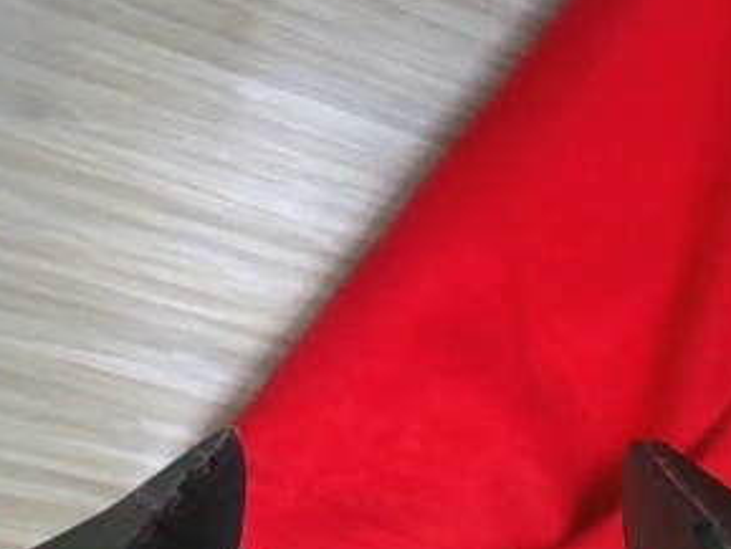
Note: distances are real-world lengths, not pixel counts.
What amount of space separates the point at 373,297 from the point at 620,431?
7.9 cm

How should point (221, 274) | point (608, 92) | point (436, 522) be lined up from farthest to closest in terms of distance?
point (436, 522)
point (221, 274)
point (608, 92)

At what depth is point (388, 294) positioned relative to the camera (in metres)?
0.223

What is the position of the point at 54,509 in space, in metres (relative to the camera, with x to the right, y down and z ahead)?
(-0.079, 0.060, 0.258)

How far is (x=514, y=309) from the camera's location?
22.9 cm

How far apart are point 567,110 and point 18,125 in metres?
0.110

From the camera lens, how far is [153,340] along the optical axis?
0.233m

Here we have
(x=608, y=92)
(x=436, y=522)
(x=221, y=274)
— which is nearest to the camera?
(x=608, y=92)

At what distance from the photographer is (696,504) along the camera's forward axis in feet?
0.353

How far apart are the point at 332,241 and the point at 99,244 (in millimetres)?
49

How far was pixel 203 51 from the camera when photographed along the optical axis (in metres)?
0.198

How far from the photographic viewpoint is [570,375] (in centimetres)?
24.1

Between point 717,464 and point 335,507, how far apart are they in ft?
0.342

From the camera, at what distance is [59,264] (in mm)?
221

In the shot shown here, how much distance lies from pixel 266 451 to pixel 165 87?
0.088 m

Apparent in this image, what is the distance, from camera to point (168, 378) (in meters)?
0.239

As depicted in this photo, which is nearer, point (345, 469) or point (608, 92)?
point (608, 92)

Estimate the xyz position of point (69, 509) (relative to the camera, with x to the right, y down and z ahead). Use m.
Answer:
(-0.075, 0.060, 0.259)

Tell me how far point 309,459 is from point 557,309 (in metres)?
0.069

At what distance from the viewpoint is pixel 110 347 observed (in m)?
0.233

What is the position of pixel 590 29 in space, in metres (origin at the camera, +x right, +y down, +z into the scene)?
(0.045, -0.049, 0.197)

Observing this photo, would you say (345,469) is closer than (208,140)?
No
